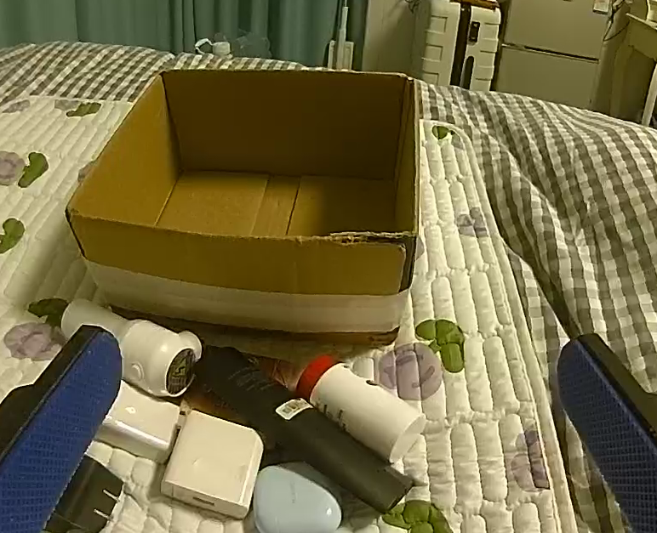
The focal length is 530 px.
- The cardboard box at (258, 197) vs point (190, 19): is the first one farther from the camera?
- No.
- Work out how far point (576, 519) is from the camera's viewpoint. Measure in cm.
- 24.2 centimetres from the camera.
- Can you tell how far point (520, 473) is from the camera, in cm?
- 27.0 centimetres from the camera.
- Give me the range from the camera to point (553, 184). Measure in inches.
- Close to 17.4 inches.
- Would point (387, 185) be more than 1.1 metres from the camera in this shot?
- No.
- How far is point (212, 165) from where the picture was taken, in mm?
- About 479 millimetres.
